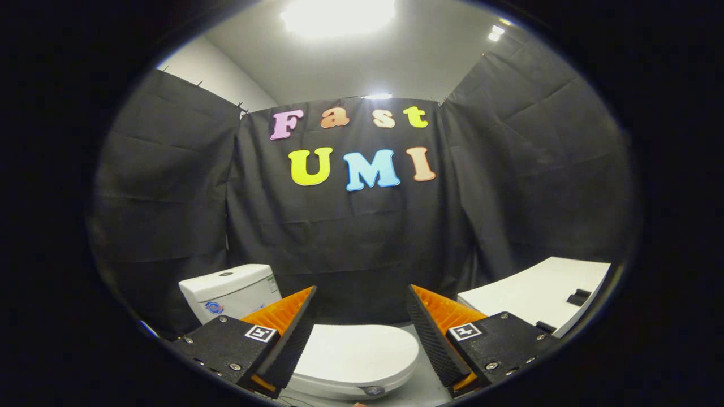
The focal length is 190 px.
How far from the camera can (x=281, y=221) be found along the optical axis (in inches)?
43.50

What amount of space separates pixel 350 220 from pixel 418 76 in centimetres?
285.2

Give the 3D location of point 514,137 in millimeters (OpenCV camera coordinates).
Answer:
(748, -431, 647)

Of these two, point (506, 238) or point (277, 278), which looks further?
point (277, 278)

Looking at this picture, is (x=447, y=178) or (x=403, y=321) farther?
(x=447, y=178)

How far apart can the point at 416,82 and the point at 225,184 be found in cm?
311.0

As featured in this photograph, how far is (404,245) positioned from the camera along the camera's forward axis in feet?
3.673

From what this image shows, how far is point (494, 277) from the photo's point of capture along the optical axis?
2.586 ft

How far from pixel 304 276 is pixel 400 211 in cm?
76.7

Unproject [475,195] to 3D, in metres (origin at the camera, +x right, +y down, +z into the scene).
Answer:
(0.663, -0.113, 1.004)

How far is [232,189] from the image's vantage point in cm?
108.2

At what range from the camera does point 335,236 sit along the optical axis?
3.608 ft

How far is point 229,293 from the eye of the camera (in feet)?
1.059

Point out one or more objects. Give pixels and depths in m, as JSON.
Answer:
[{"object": "white tank", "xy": [229, 291], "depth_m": 0.325}]

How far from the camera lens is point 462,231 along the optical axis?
3.609 feet

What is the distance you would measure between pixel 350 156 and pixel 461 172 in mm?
780

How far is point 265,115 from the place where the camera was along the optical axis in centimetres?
129.2

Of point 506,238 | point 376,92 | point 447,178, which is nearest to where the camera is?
point 506,238
